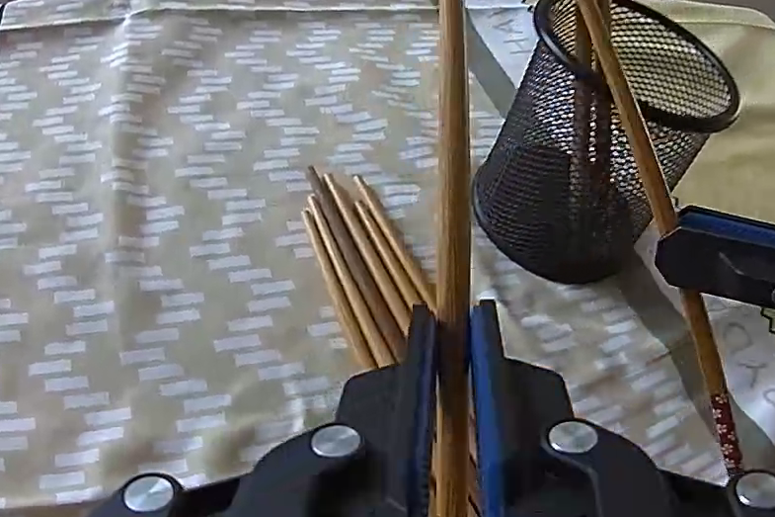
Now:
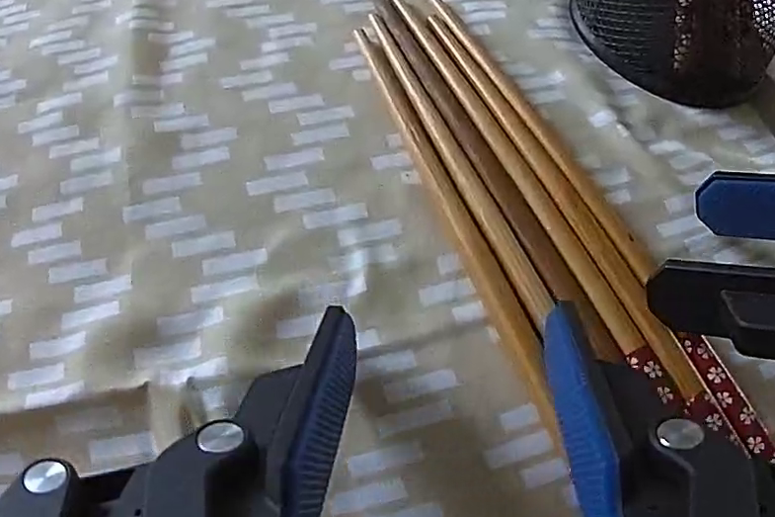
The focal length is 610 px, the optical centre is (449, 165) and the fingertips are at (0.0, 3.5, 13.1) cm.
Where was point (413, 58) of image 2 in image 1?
[340, 239]
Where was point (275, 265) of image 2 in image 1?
[238, 407]
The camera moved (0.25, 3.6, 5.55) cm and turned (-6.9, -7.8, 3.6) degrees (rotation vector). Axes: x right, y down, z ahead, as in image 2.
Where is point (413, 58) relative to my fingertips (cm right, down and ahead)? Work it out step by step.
Match in image 1: (340, 239)
Lens distortion: small
With the camera's turn undone = (340, 239) rotated by (6.9, 7.8, -3.6) degrees = (427, 169)
Parallax in y = 169 − 58 = 111 px
Pixels from centre = 169 − 165 = 4 px
Depth = (focal length × move down − pixels from centre × move ahead) ÷ parallax = (610 × 3.6 − 4 × 5.55) ÷ 111 = (2196 − 22.2) ÷ 111 = 2173.8 ÷ 111 = 19.6 cm
Right of the camera = (x − centre x) × depth ÷ focal length = (413 − 449) × 19.6 ÷ 610 = -1.2 cm
Down from the camera = (y − centre y) × depth ÷ focal length = (58 − 165) × 19.6 ÷ 610 = -3.4 cm
From the fingertips = (right, down, depth) − fingertips = (-1.2, -3.4, 19.6) − (0.0, 3.5, 13.1) = (-1.2, -6.9, 6.5) cm
Between the fingers? no
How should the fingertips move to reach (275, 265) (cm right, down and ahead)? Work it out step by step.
Match in image 1: (238, 407)
Lens distortion: too large to triangulate
Depth by eye ≈ 14.1 cm
Right of the camera ≈ -4.2 cm
Down from the camera ≈ 2.4 cm
From the fingertips = (right, down, depth) − fingertips = (-4.2, 2.4, 14.1) − (0.0, 3.5, 13.1) = (-4.2, -1.1, 1.0) cm
Between the fingers? maybe
